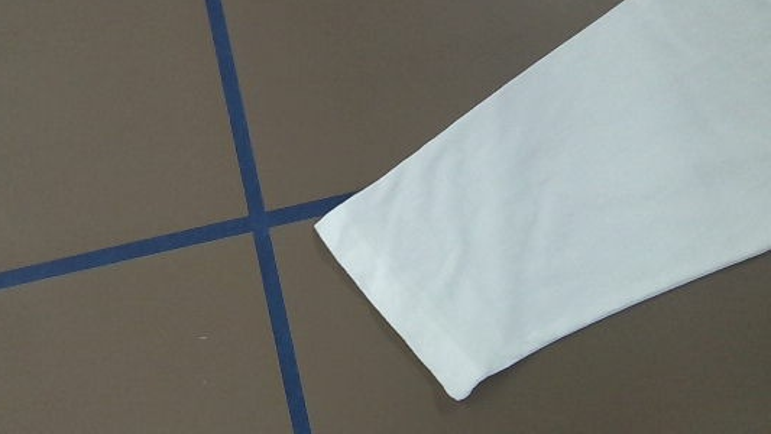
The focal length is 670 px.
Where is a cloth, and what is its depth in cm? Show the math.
Location: (605, 183)
Opposite edges: (538, 61), (690, 279)
Apparent span = √((690 - 538)² + (279 - 61)²) = 266 px
Physical span ≈ 15.4 cm
Depth = focal length · physical span / apparent span = 670 · 15.4 / 266 = 38.8 cm
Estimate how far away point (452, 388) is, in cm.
38.0
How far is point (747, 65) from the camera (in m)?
0.396
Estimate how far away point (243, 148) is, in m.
0.406
